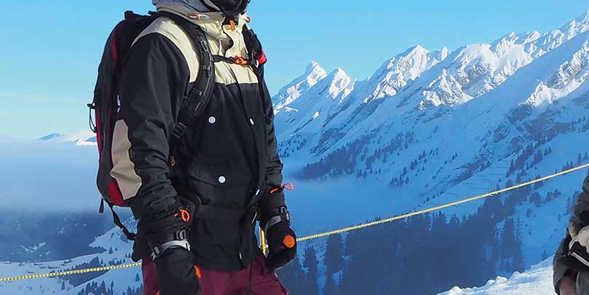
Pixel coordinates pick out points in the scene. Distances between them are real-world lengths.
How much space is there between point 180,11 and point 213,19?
14 cm

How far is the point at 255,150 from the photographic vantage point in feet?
9.86

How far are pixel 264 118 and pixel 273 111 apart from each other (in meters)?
0.19

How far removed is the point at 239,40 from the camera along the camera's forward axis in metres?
3.12

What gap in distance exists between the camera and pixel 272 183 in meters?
3.40

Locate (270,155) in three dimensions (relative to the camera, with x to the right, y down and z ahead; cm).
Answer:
(-11, 4, 339)

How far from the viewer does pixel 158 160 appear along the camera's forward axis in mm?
2668

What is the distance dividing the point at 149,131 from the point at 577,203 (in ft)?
6.16

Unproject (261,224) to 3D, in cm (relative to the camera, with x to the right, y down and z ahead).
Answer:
(-15, 36, 330)

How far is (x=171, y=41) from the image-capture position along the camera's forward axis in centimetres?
282

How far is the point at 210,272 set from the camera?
292cm

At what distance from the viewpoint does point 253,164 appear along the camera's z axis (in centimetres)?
300

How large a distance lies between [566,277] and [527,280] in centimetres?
505

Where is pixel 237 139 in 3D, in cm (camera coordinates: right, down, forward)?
(-24, -3, 297)

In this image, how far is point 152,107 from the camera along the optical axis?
2.68m

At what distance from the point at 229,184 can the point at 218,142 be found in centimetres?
18

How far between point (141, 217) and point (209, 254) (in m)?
0.38

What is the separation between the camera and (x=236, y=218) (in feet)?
9.80
